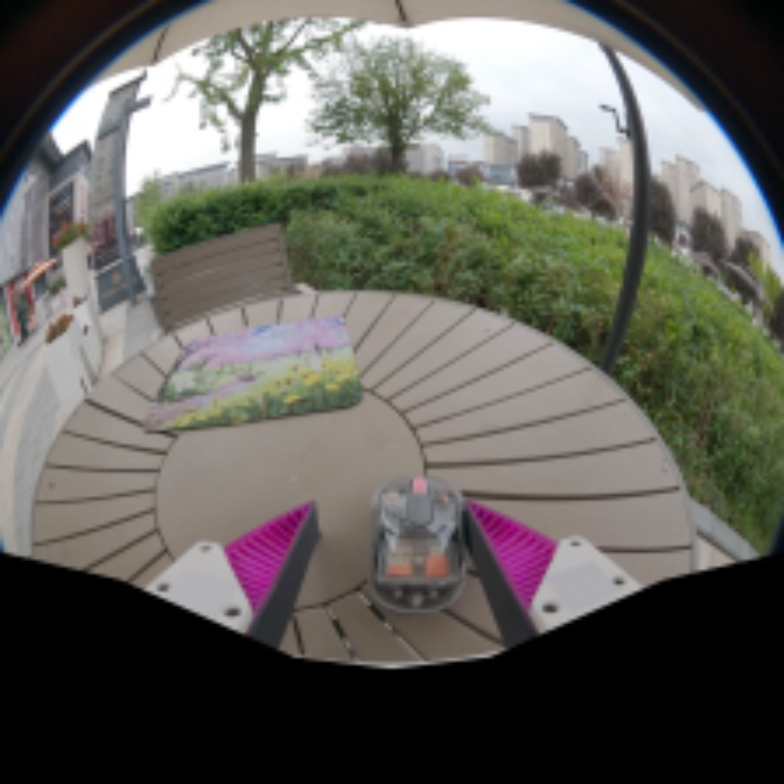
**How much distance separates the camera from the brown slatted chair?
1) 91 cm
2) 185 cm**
1) 91 cm

